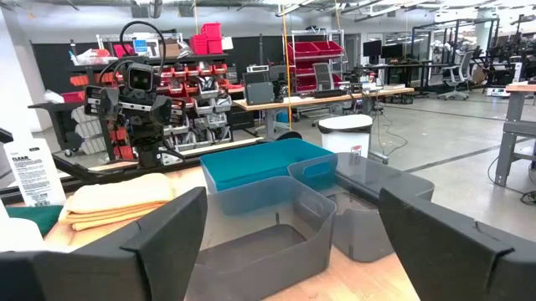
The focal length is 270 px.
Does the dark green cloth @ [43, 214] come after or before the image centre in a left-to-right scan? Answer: before
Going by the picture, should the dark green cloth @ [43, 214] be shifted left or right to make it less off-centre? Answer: right
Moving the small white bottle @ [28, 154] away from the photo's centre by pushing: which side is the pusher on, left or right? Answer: right
